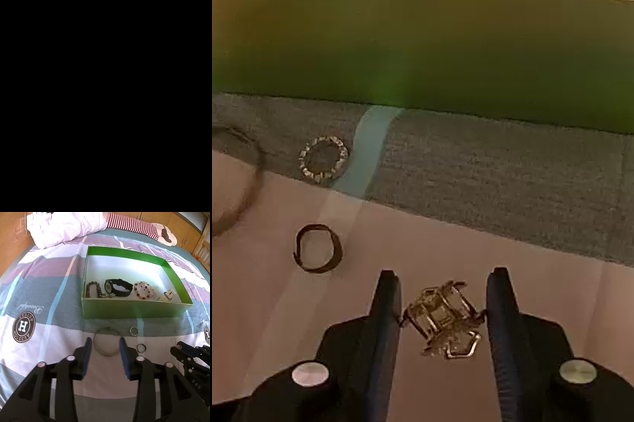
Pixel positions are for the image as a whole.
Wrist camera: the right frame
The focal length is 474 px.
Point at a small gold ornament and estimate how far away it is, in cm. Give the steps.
Position in the image: (443, 328)
Edge pixels: (422, 338), (474, 307)
Size in pixels = √((474 − 422)² + (338 − 307)²) = 61 px
Actual size ≈ 1.7 cm
Distance = focal length × actual size ÷ size in pixels = 474 × 1.7 ÷ 61 = 13.2 cm
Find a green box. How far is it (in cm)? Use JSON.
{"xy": [451, 48], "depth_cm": 16.3}
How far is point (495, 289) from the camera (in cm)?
10.9
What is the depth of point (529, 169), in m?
0.181
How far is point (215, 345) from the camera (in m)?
0.162
